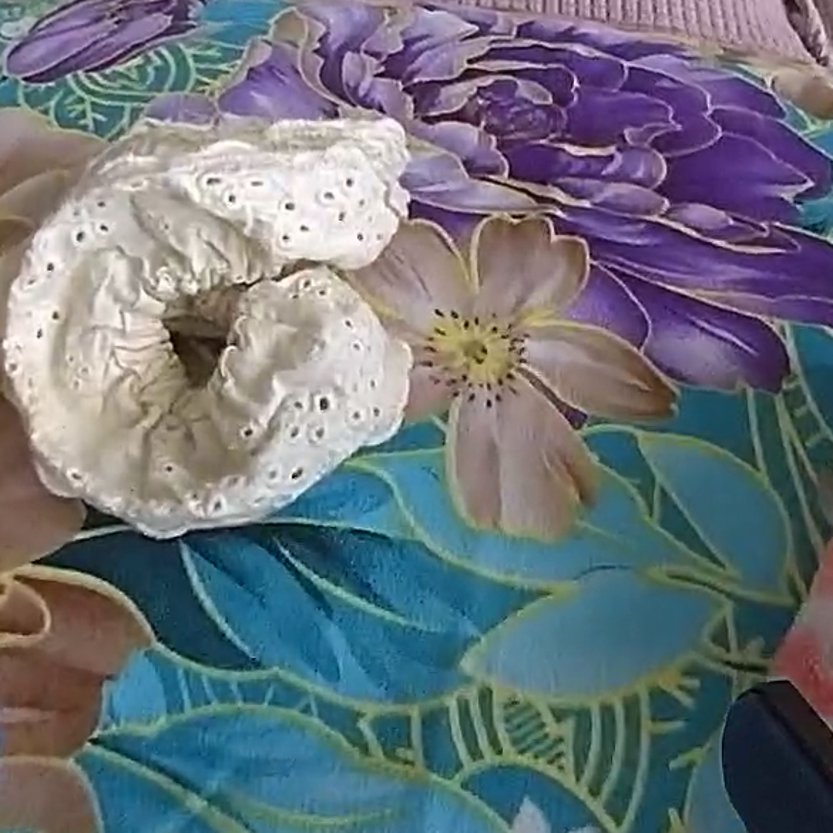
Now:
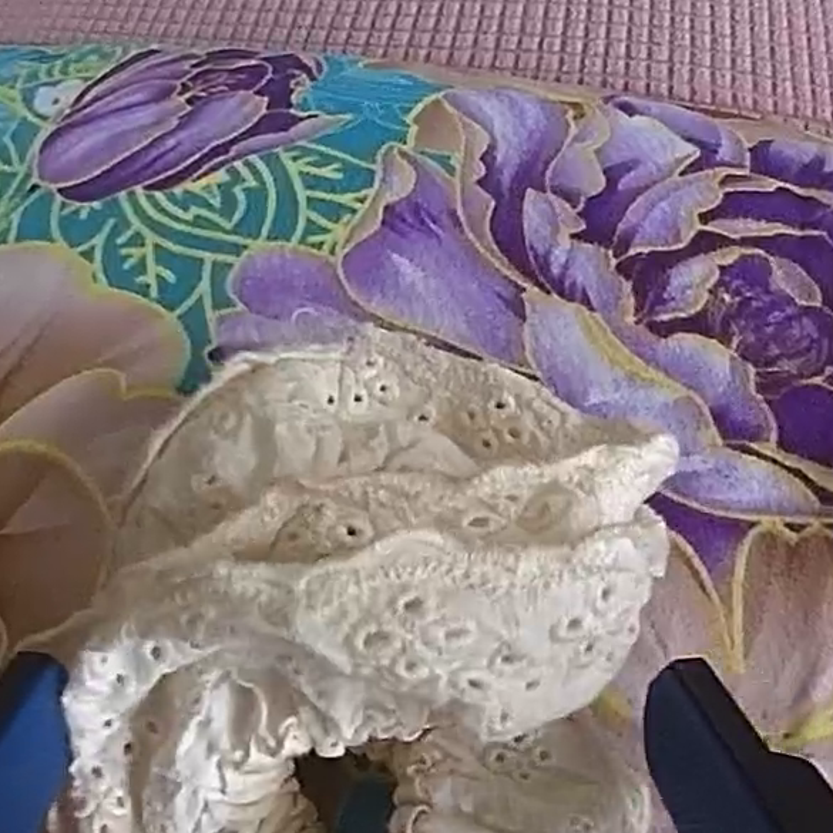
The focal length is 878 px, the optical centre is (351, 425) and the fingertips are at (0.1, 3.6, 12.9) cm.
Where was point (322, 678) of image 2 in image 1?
[178, 217]
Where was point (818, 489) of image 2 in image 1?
[536, 196]
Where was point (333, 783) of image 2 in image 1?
[199, 354]
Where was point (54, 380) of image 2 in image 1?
[21, 180]
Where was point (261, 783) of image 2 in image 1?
[147, 330]
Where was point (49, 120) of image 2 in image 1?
[12, 39]
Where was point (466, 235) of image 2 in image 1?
[302, 79]
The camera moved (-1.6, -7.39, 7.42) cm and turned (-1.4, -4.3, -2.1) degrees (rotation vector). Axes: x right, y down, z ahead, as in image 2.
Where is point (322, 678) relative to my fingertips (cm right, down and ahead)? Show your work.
Match in image 1: (178, 217)
Lens distortion: small
Without the rotation = (178, 217) rotated by (1.4, 4.3, 2.1) degrees = (253, 192)
Parallax in y = 192 - 678 = -486 px
Pixels from centre = 192 - 425 = -233 px
Depth = (focal length * move down - pixels from centre * move ahead) / parallax = (878 * (-7.39) - (-233) * 7.42) / (-486) = (-6488.42 - (-1728.86)) / (-486) = -4759.56 / (-486) = 9.8 cm
Right of the camera = (x - centre x) * depth / focal length = (322 - 351) * 9.8 / 878 = -0.3 cm
Down from the camera = (y - centre y) * depth / focal length = (678 - 425) * 9.8 / 878 = 2.8 cm
Offset = (right, down, depth) - fingertips = (-0.3, 2.8, 9.8) - (0.1, 3.6, 12.9) = (-0.4, -0.8, -3.1) cm
Would closing now pinch that exact spot? maybe
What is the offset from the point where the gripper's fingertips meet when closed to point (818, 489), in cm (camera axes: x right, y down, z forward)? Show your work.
Match in image 1: (536, 196)
Lens distortion: large, but it has little effect on this depth
Without the rotation = (536, 196) rotated by (1.4, 4.3, 2.1) degrees = (617, 177)
Parallax in y = 177 - 489 = -312 px
Pixels from centre = 177 - 425 = -248 px
Depth = (focal length * move down - pixels from centre * move ahead) / parallax = (878 * (-7.39) - (-248) * 7.42) / (-312) = (-6488.42 - (-1840.16)) / (-312) = -4648.26 / (-312) = 14.9 cm
Right of the camera ≈ 8.8 cm
Down from the camera ≈ 1.2 cm
Offset = (right, down, depth) - fingertips = (8.8, 1.2, 14.9) - (0.1, 3.6, 12.9) = (8.7, -2.4, 2.0) cm
Would closing now pinch that exact spot? no
